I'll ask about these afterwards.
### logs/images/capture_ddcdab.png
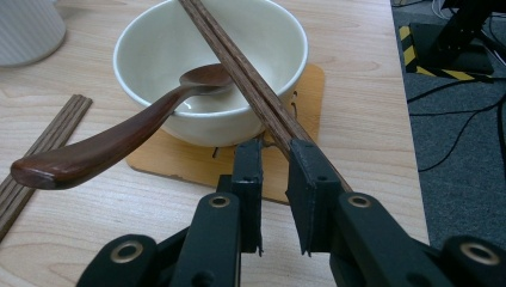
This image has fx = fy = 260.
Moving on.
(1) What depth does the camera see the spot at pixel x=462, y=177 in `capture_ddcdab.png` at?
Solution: ~842 mm
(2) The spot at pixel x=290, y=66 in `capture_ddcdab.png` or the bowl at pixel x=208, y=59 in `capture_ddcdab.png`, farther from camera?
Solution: The bowl at pixel x=208, y=59 in `capture_ddcdab.png`
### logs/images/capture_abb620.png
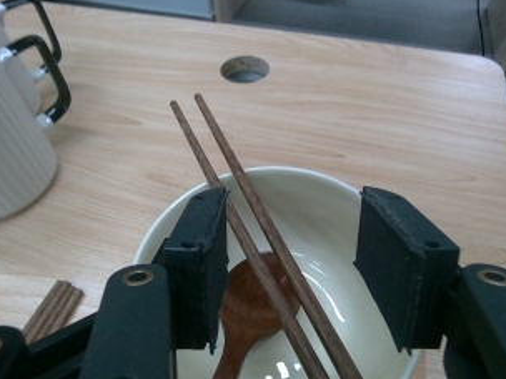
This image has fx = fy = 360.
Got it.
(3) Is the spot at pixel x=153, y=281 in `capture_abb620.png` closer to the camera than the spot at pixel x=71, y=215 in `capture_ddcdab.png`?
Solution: Yes
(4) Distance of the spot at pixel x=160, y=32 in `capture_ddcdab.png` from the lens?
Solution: ~191 mm
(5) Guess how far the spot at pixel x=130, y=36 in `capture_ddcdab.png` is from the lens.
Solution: ~172 mm
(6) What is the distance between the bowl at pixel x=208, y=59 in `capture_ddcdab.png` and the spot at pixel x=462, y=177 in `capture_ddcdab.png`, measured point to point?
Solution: ~974 mm
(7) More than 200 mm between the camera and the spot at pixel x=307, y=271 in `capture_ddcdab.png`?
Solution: No
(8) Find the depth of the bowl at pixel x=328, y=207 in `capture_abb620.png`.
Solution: ~185 mm
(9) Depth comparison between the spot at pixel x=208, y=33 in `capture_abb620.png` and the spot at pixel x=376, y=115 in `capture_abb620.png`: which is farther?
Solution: The spot at pixel x=208, y=33 in `capture_abb620.png`
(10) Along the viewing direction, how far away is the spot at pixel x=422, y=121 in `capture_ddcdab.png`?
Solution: ~964 mm
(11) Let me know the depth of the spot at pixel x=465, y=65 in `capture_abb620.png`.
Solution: ~356 mm
